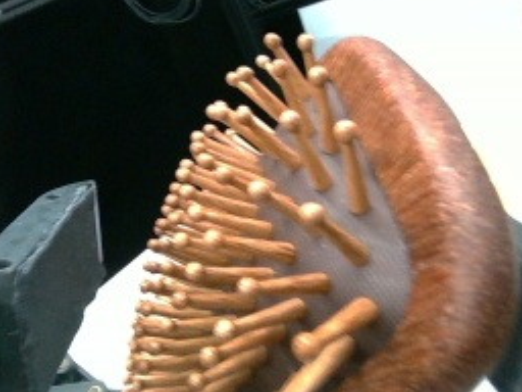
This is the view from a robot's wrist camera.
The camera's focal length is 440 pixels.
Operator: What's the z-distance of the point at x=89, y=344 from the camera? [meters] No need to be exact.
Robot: 0.4 m
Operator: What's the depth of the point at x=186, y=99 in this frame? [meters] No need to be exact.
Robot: 1.5 m
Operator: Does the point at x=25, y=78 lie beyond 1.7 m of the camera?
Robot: no
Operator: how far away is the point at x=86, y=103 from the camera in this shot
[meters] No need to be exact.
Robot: 1.3 m
